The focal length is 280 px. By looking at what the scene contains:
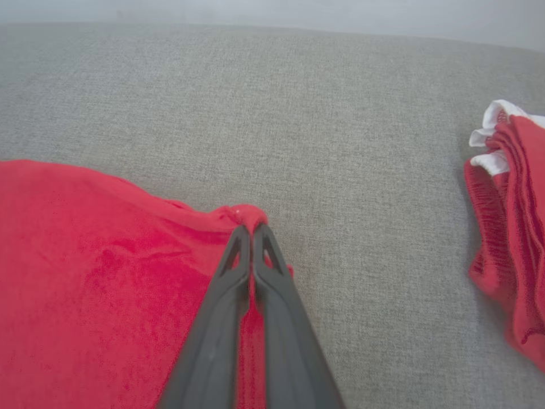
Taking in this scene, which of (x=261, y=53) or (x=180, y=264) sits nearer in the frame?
(x=180, y=264)

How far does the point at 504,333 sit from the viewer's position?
131 millimetres

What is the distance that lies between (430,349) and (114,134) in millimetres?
239

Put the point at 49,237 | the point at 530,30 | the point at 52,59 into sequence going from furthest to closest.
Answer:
1. the point at 530,30
2. the point at 52,59
3. the point at 49,237

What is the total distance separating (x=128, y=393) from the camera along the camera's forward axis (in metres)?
0.121

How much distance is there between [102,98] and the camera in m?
0.217

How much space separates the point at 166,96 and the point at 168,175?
76 mm

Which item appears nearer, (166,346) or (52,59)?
(166,346)

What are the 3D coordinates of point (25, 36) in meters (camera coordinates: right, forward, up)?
(-0.253, 0.273, 0.174)

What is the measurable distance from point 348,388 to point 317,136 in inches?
6.14

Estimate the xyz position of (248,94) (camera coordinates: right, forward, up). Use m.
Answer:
(-0.019, 0.222, 0.086)

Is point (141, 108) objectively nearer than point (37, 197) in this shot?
No

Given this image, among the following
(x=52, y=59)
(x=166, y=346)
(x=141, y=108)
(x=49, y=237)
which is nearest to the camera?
(x=166, y=346)

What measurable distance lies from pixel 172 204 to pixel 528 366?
8.44 inches

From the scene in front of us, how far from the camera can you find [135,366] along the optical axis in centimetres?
12.5

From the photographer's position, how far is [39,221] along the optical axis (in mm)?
156

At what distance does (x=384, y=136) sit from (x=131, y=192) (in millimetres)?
173

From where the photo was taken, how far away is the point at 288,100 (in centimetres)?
21.9

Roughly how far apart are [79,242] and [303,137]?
15.6cm

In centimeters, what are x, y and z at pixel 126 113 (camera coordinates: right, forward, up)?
(-11.0, 20.9, 6.9)

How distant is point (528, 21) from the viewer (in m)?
0.376

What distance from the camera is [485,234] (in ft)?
0.508

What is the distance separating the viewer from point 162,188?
6.93 inches
